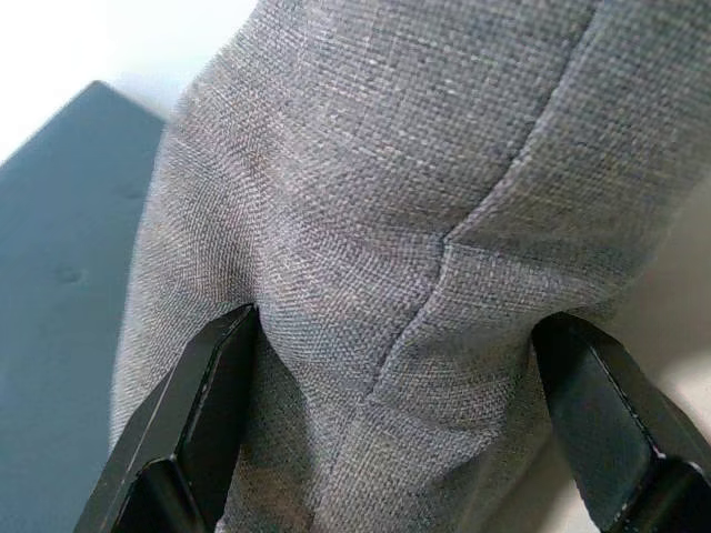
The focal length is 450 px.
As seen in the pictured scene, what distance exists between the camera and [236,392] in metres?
0.090

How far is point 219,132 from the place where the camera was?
9.0 cm

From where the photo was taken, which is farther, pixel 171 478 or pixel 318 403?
pixel 318 403

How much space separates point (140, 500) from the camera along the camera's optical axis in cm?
6.3

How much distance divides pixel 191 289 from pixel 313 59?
62mm

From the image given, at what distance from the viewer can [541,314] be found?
7.7cm

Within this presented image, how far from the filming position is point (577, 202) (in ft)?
0.207

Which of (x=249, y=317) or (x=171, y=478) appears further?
(x=249, y=317)

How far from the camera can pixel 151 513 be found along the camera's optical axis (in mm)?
65

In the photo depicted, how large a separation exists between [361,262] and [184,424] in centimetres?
3.8

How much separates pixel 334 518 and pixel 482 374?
4.2cm

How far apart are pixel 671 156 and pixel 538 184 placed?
0.065 ft

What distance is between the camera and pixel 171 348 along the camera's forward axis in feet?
0.359

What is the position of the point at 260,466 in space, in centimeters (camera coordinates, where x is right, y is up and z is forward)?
(-2.0, -4.3, 9.5)

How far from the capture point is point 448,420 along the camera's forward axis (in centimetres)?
8.2

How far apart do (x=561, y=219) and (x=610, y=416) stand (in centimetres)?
3.8

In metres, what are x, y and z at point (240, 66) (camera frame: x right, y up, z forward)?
(-0.021, 0.036, 0.083)

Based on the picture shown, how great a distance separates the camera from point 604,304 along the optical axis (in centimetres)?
9.0

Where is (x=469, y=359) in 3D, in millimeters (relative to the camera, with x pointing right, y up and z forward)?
(20, -17, 78)

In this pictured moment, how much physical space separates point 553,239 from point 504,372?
2.9 centimetres
